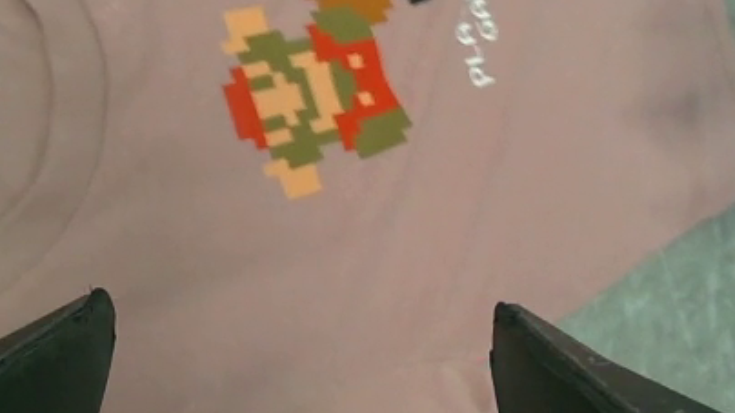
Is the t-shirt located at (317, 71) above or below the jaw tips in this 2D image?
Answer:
The t-shirt located at (317, 71) appears above the jaw tips in the 2D image.
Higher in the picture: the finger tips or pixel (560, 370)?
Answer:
The finger tips are higher in the picture.
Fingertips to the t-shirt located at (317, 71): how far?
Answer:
That's about 23.9 centimeters.
